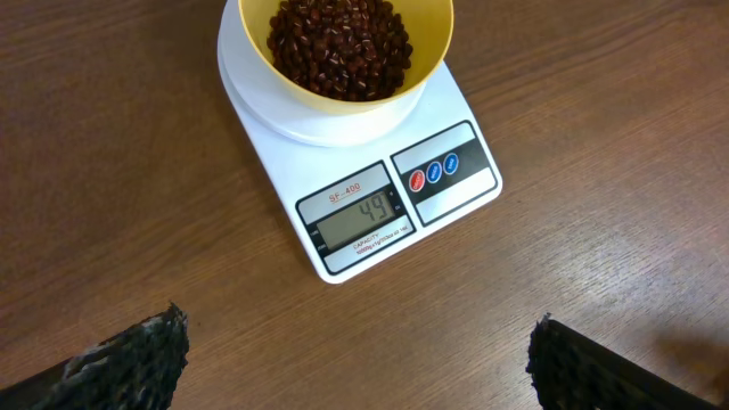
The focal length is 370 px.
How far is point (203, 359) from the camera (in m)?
0.24
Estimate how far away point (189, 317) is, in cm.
24.4
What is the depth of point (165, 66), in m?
0.27
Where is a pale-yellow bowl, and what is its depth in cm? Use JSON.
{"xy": [431, 50], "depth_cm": 22.3}
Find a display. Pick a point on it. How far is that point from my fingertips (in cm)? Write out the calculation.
Where the fingertips would meet: pixel (361, 336), depth ≈ 9.5 cm
Display: pixel (362, 215), depth ≈ 25.3 cm
Forward = object depth − fingertip depth = 25.3 − 9.5 = 15.8 cm
Right of the fingertips ≈ -0.1 cm
Down from the fingertips ≈ -2.7 cm
Distance = √(forward² + right² + down²) = √(15.8² + (-0.1)² + (-2.7)²) = 16.0 cm
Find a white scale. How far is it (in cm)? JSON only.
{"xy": [383, 172], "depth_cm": 25.7}
